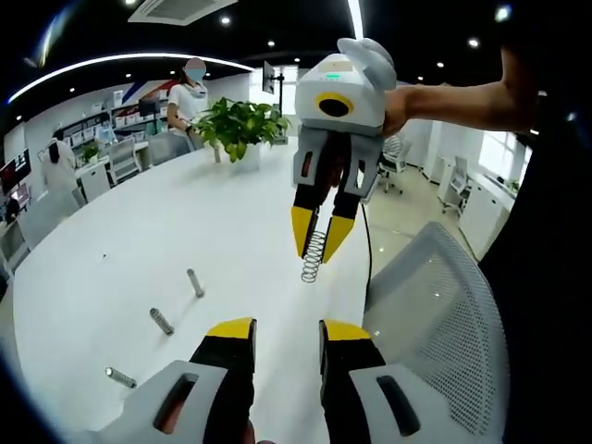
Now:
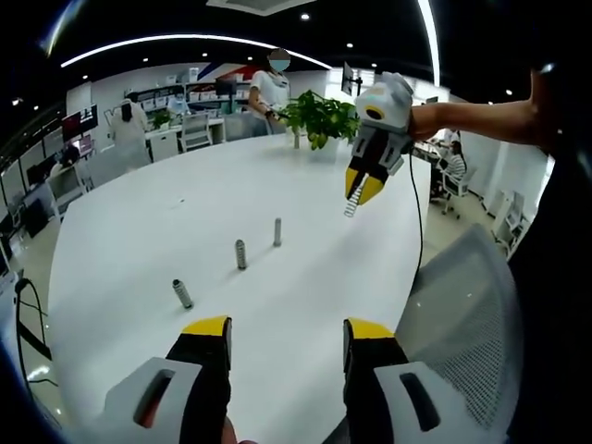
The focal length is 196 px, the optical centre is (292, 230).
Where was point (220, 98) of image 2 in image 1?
[145, 119]
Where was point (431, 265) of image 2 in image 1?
[384, 273]
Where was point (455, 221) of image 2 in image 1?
[398, 197]
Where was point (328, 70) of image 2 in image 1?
[250, 72]
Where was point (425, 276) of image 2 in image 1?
[378, 287]
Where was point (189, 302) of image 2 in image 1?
[130, 382]
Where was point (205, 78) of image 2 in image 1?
[130, 100]
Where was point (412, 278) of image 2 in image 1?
[363, 295]
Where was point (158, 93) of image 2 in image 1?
[86, 124]
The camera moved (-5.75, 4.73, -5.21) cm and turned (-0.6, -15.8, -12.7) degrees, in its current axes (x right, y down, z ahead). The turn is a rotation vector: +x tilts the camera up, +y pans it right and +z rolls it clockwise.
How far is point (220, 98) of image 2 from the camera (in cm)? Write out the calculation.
In image 1: (145, 119)
Lens distortion: too large to triangulate
Depth ≈ 443.8 cm
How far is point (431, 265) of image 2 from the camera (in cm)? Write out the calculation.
In image 1: (384, 273)
Lens distortion: too large to triangulate
Depth ≈ 31.1 cm
